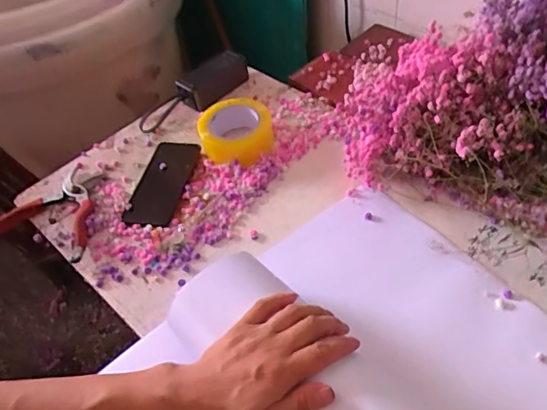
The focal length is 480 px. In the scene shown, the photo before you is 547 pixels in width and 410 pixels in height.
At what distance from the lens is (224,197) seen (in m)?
0.723

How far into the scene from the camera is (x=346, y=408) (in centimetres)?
40.4

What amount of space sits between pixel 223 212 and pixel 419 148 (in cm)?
29.5

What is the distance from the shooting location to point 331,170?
2.412 ft

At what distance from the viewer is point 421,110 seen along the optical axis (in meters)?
0.654

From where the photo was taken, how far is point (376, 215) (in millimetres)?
660

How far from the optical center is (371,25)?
998 mm

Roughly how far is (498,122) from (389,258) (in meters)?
0.227

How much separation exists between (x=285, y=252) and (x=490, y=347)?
26.5cm

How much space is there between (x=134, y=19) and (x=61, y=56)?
20.1 cm

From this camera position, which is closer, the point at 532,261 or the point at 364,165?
the point at 532,261

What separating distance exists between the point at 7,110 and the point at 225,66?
1.960 ft

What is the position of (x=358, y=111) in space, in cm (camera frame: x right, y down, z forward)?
(12.9, -14.1, 71.5)

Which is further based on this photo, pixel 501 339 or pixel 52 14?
pixel 52 14

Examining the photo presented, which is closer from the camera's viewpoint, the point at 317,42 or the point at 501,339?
the point at 501,339

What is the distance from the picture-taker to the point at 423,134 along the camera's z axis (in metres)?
0.670

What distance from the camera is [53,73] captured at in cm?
110.9

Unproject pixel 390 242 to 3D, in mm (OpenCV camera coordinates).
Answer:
(154, 49, 618)

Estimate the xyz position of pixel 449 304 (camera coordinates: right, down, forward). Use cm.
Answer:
(20.6, 11.6, 54.5)

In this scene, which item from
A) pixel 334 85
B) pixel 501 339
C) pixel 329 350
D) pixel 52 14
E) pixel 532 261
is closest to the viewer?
pixel 329 350

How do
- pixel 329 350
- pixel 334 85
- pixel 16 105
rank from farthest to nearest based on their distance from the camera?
pixel 16 105 → pixel 334 85 → pixel 329 350

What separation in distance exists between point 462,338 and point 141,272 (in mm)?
414

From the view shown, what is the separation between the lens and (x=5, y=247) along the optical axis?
155.8 centimetres
